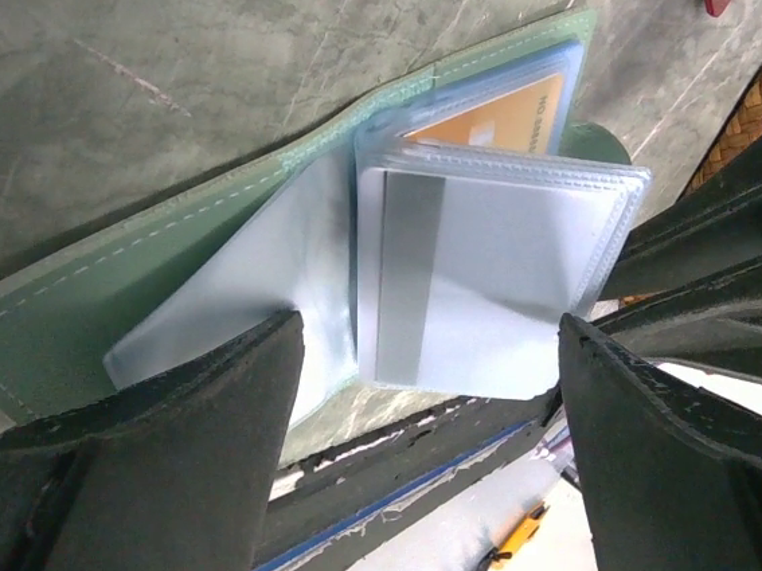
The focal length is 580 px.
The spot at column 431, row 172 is 2 cm above the table.
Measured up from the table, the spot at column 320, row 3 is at 0 cm.
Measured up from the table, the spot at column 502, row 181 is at 3 cm.
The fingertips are 3 cm off the table.
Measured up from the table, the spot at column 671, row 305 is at 7 cm.
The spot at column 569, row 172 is 4 cm above the table.
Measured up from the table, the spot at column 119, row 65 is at 0 cm.
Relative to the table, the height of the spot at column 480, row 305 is 3 cm.
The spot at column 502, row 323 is 4 cm above the table.
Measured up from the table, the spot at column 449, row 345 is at 3 cm.
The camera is 9 cm above the table.
